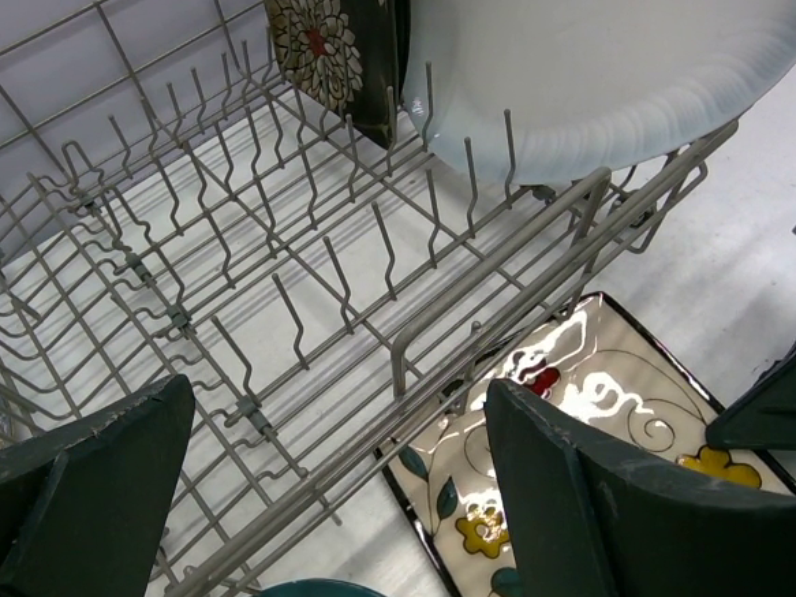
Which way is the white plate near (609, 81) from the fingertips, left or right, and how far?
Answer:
Right by 6.7 inches
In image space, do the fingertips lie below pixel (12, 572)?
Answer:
No
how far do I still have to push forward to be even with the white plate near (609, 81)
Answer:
10.6 inches
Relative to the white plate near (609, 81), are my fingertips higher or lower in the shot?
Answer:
Lower
